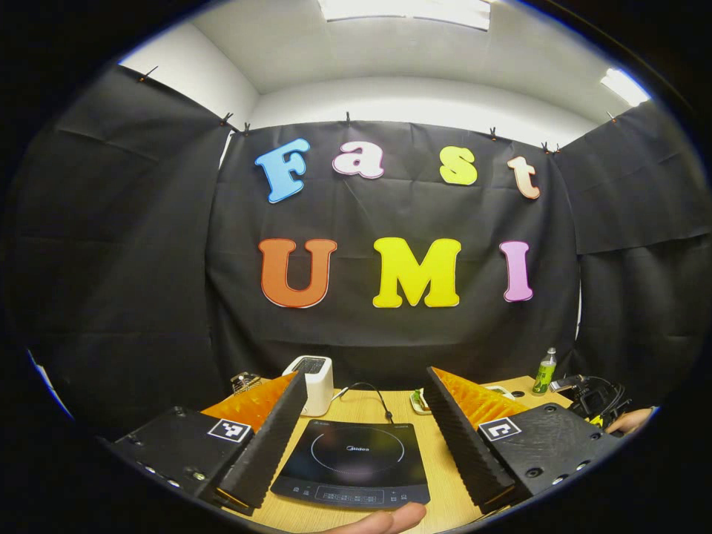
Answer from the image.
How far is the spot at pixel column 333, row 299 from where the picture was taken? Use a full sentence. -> Relative to the camera, the spot at pixel column 333, row 299 sits at a depth of 36.4in.
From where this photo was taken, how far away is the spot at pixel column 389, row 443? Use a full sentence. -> The spot at pixel column 389, row 443 lies at roughly 15.5in from the camera.
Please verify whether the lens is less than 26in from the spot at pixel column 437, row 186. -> no
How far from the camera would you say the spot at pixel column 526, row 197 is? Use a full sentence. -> Measured from the camera, the spot at pixel column 526, row 197 is 37.2in away.
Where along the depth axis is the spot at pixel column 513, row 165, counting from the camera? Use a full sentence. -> The camera is separated from the spot at pixel column 513, row 165 by 37.8in.
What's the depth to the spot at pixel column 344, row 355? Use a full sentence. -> The scene depth at the spot at pixel column 344, row 355 is 35.0in.
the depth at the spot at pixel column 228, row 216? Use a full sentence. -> From the viewpoint of this photo, the spot at pixel column 228, row 216 is 37.4in away.
